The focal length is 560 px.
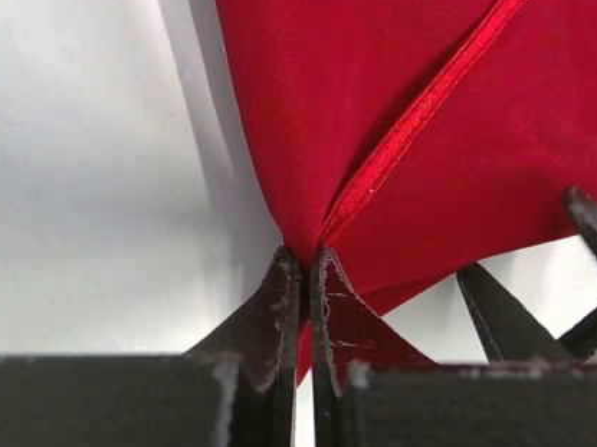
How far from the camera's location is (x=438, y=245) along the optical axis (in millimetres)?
195

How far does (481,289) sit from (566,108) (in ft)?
0.239

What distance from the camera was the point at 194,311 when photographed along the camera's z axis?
155mm

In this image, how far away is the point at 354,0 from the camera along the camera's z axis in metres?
0.139

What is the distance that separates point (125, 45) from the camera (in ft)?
0.370

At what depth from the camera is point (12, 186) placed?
4.48 inches

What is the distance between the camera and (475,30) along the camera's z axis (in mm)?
164

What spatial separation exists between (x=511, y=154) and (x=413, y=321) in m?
0.073

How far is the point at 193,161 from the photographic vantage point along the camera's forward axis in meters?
0.133

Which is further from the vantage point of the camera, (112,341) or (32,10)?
(112,341)

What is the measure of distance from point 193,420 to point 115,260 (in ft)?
0.353

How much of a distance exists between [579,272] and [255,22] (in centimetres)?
23.2

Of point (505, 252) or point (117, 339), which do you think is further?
point (505, 252)

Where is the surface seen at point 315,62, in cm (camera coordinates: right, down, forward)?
(0.4, -4.0, 13.6)

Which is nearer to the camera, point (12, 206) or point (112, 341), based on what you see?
point (12, 206)

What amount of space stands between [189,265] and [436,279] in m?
0.098

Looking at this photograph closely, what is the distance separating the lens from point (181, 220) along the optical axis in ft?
0.457

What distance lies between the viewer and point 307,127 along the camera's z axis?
0.460ft

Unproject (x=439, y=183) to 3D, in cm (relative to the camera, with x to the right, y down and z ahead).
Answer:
(4.7, -1.3, 18.5)

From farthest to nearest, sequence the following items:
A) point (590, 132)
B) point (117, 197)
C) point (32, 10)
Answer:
point (590, 132) → point (117, 197) → point (32, 10)

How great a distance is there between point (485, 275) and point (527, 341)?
30 mm

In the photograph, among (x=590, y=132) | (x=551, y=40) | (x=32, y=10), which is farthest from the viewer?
(x=590, y=132)

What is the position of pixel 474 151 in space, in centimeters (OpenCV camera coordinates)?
(5.9, -2.4, 18.6)
